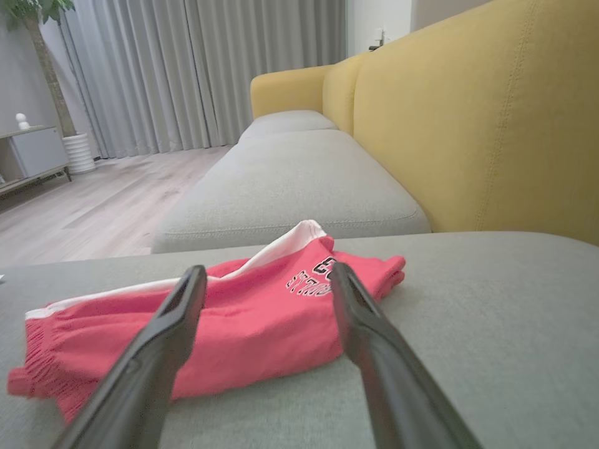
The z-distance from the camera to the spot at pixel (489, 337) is 24.8 cm.
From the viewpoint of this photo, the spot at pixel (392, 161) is 92.4 cm away.
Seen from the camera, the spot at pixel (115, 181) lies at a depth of 245.7 cm.
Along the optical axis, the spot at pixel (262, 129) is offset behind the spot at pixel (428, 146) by 116.0 cm.
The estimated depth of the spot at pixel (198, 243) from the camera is 57.1 cm.
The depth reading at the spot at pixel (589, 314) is 27.1 cm.
